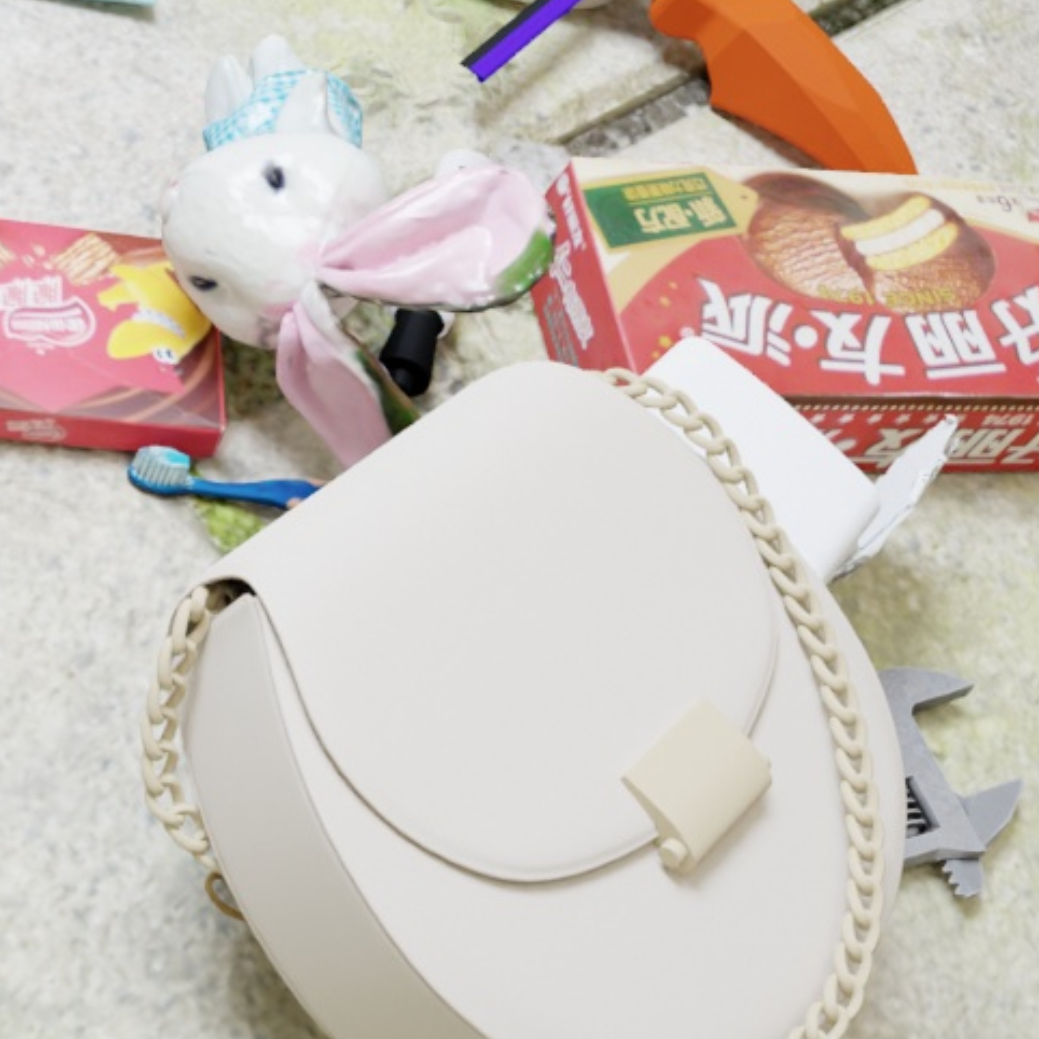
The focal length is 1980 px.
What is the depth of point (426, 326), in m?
0.770
